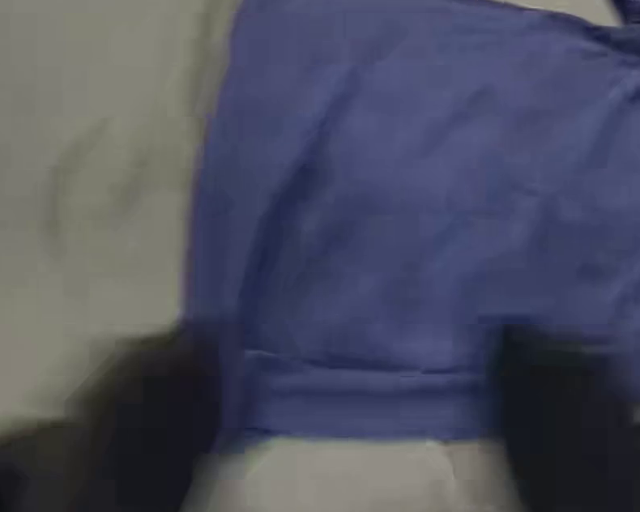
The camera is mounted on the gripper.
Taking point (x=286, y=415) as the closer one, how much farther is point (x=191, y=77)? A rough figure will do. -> Depth-wise, point (x=191, y=77) exceeds point (x=286, y=415) by 54 mm.
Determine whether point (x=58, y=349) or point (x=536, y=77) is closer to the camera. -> Of point (x=58, y=349) and point (x=536, y=77), the one in front from the camera's view is point (x=58, y=349).
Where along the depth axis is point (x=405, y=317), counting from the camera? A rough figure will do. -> The camera is separated from point (x=405, y=317) by 266 mm.
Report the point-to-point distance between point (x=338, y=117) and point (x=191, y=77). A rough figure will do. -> Measured point to point, point (x=338, y=117) and point (x=191, y=77) are 110 mm apart.
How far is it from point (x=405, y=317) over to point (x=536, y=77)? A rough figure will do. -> The Euclidean distance from point (x=405, y=317) to point (x=536, y=77) measures 242 mm.
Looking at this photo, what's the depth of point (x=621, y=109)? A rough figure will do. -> The distance from the camera to point (x=621, y=109) is 343 mm.
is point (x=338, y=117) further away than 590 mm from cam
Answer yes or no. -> no
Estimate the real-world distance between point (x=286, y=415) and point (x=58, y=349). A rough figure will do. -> Taking depth into account, point (x=286, y=415) and point (x=58, y=349) are 131 mm apart.
